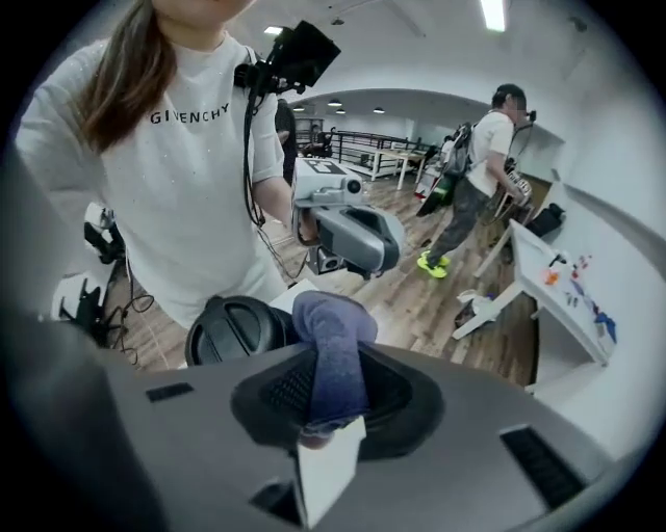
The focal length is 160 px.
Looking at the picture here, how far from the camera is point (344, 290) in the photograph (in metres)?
1.323

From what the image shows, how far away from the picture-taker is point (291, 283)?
139.5 cm

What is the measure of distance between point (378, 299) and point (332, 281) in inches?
16.91

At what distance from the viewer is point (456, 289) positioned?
133.8cm

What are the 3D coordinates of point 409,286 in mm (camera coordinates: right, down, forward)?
(662, 208, 1366)

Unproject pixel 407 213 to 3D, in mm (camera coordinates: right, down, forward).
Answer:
(1127, -814, 2356)

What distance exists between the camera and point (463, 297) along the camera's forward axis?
1.230m

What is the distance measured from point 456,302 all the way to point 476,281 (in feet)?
1.655

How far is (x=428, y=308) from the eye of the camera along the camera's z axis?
3.955ft

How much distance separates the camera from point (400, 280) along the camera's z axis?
55.68 inches

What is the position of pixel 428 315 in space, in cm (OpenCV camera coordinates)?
(74.6, 42.7, 115.6)

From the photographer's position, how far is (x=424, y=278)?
1.429m

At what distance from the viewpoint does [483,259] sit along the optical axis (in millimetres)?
1667

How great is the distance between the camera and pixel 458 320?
3.501 ft
